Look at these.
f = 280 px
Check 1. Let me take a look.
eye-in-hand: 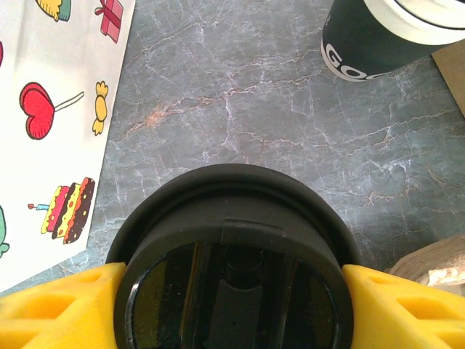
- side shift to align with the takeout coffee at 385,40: 83 millimeters to the right
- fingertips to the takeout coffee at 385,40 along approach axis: 104 millimeters
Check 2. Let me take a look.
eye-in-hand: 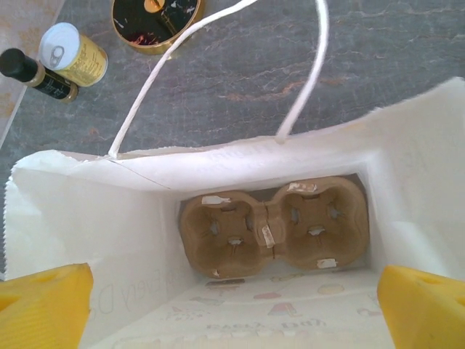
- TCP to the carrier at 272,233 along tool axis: 190 millimeters
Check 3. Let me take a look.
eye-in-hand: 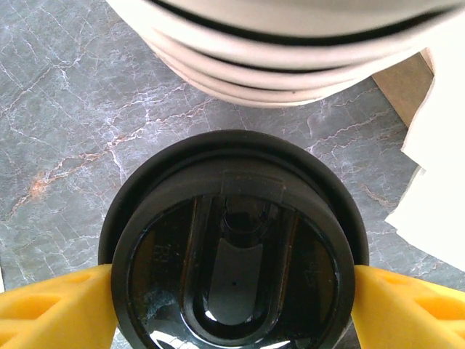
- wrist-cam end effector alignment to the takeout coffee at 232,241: 1 millimeter to the left, 16 millimeters up
